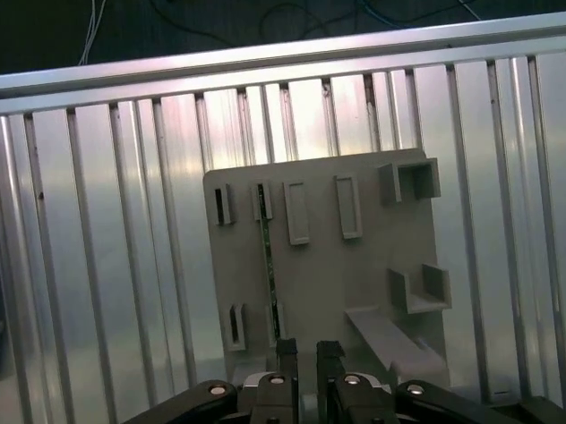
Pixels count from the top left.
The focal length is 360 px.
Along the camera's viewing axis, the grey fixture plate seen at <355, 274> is 32.6 cm out.
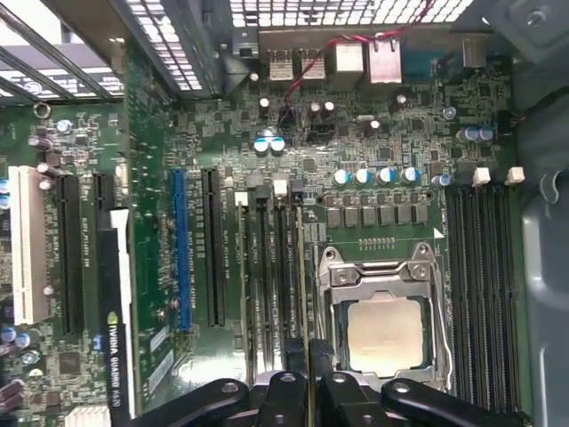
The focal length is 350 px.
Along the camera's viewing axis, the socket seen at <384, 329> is 20.1 cm out.
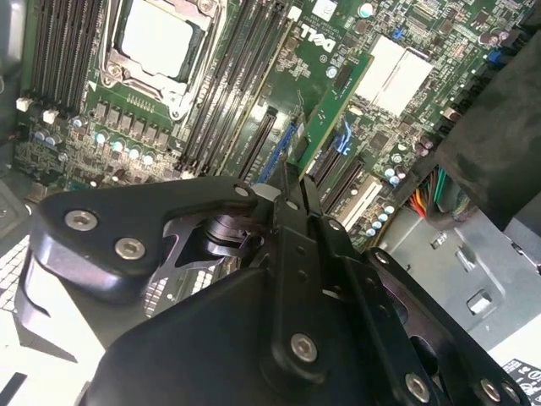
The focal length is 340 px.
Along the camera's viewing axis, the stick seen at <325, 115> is 16.9 cm out.
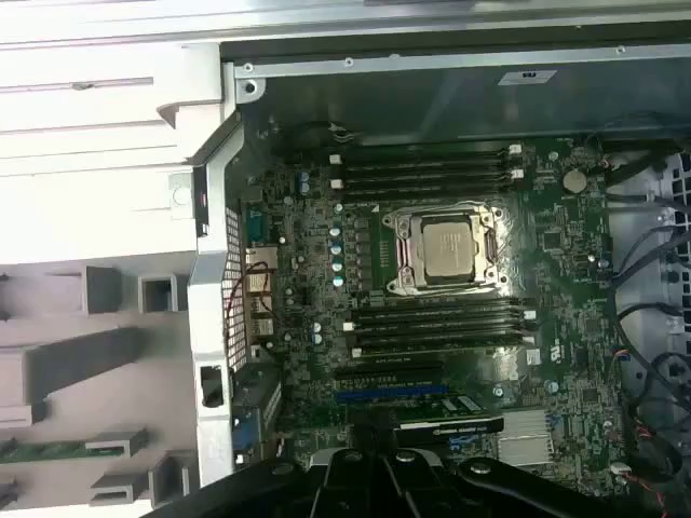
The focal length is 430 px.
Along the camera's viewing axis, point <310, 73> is 21.1 cm out.
